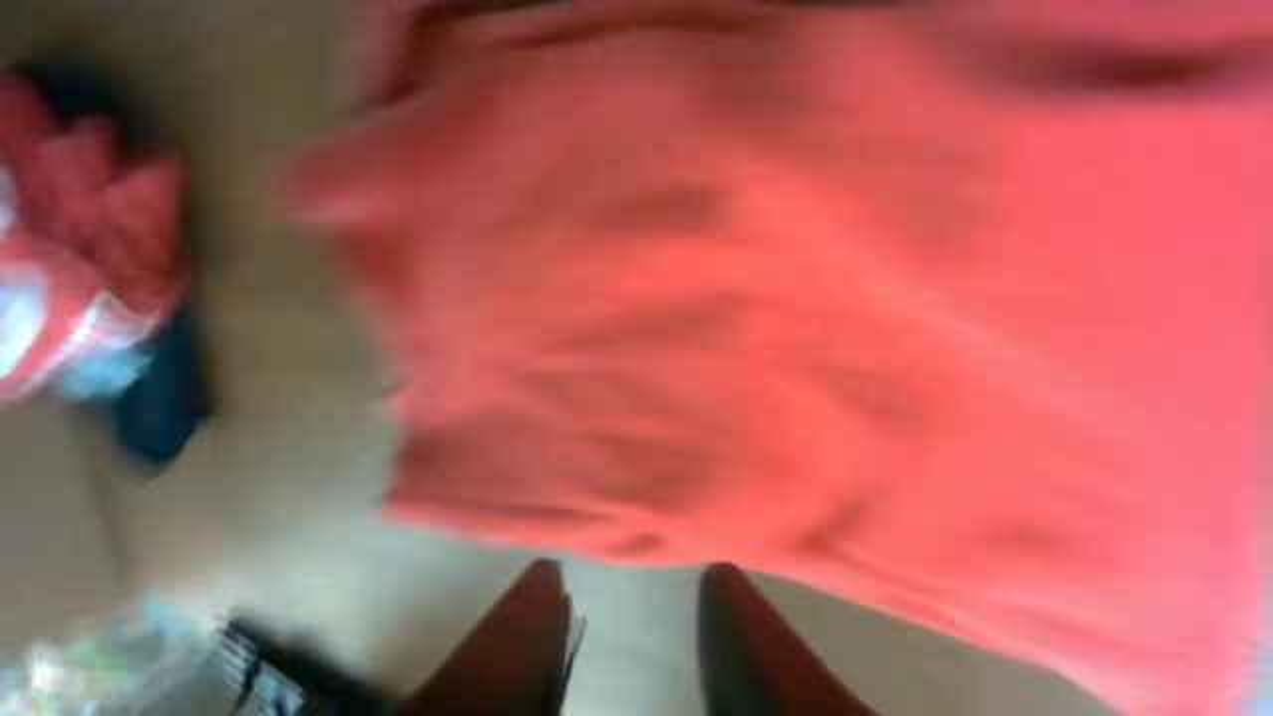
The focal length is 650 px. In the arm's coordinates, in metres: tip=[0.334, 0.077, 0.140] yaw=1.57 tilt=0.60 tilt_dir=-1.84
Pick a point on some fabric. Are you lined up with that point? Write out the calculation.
Fabric: at (802, 261)
Spot straight below the gripper: (877, 361)
Error right in the image ≈ -0.025 m
Error up in the image ≈ 0.031 m
Image right, in the arm's axes = (cos(yaw), sin(yaw)) = (cos(1.57), sin(1.57)) = (0.001, 1.000)
Image up, in the arm's axes = (-sin(yaw), cos(yaw)) = (-1.000, 0.001)
Move = error right × image right + error up × image up = -0.025 × (0.001, 1.000) + 0.031 × (-1.000, 0.001) = (-0.031, -0.025) m
New position = tip + move = (0.334, 0.077) + (-0.031, -0.025) = (0.303, 0.052) m
Distance to move = √((-0.031)² + (-0.025)²) = 0.040 m
Lined up (within 0.02 m)? 0.040 ≥ 0.02, so no
